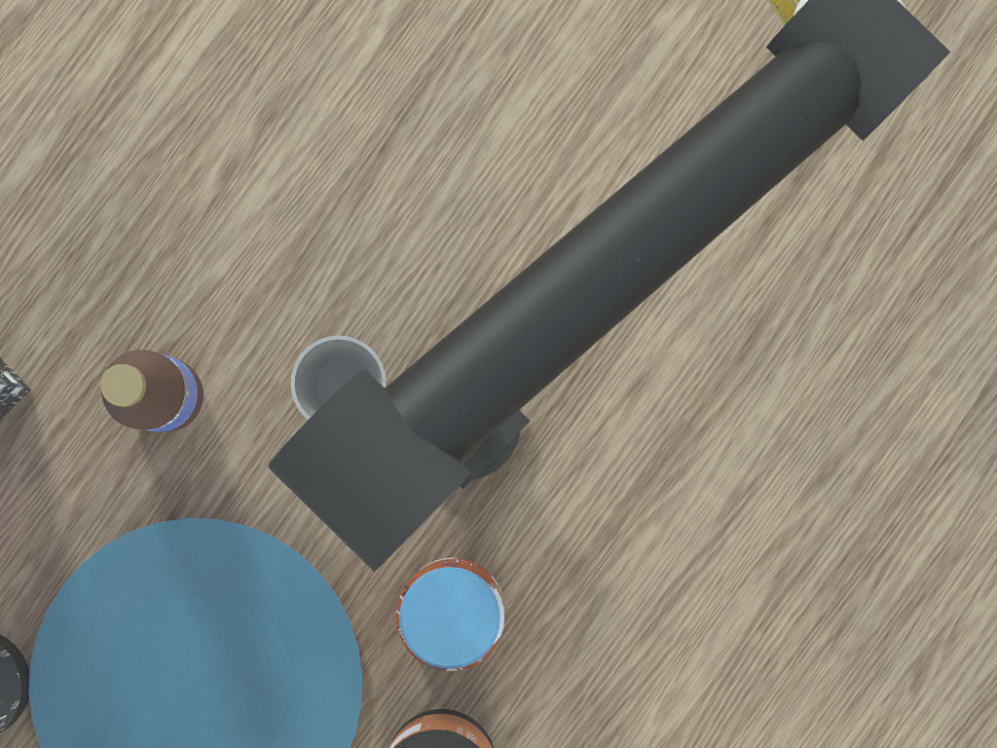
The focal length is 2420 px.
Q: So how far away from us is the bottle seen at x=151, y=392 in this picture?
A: About 1.76 metres
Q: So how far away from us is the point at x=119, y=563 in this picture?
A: About 1.93 metres
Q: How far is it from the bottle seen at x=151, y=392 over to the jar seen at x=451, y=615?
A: About 0.28 metres
